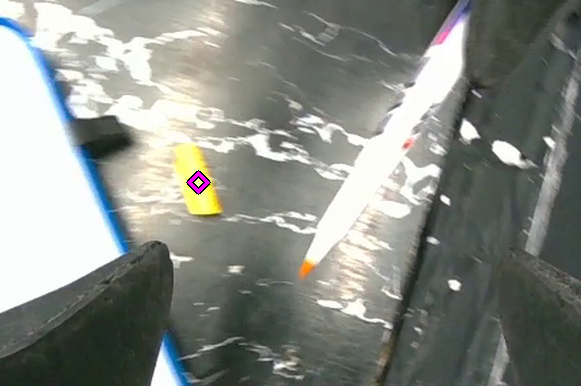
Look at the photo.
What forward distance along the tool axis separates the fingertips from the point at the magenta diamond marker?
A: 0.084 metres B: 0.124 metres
B

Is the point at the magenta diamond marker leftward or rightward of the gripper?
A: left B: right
A

